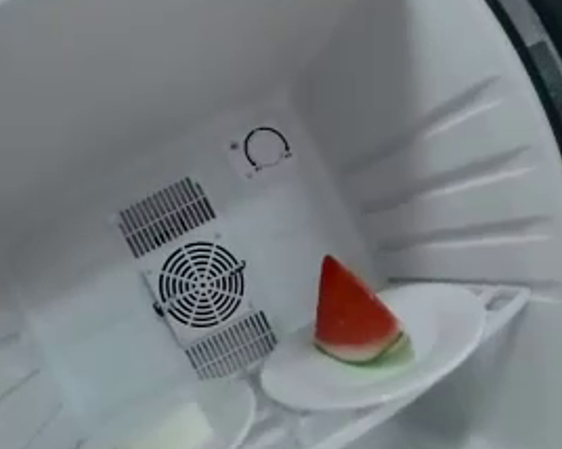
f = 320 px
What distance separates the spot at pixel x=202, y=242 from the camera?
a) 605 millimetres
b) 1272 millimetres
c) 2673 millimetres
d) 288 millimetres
d) 288 millimetres
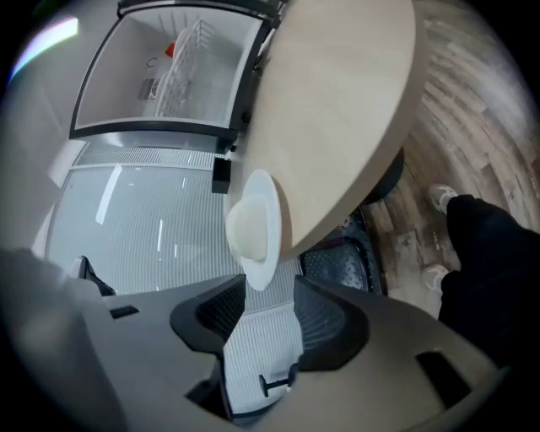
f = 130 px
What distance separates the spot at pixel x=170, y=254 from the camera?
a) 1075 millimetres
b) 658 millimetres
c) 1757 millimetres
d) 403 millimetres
b) 658 millimetres
